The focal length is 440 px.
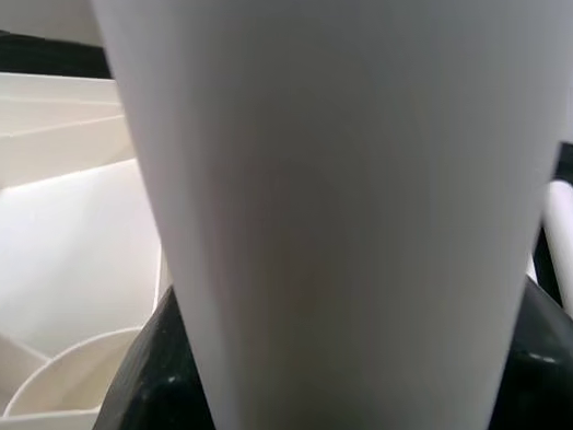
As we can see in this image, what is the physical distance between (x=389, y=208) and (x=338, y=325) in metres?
0.016

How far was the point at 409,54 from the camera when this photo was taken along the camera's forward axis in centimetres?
3.9

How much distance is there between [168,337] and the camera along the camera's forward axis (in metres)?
0.063

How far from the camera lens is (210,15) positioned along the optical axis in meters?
0.039

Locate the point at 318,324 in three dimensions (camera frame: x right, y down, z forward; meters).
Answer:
(0.004, 0.013, 0.052)

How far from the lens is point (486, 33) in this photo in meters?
0.039

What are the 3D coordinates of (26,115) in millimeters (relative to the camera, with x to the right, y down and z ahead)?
(-173, -66, 294)

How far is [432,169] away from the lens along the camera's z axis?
0.044 meters

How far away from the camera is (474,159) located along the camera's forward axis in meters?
0.044

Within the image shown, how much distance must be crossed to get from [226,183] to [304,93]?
1.2 cm

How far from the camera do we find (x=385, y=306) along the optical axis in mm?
51

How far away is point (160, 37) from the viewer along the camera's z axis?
0.042m

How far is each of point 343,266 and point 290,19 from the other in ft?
0.084

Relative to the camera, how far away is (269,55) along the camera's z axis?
0.129ft

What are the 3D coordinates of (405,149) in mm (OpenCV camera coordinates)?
(12, -6, 43)
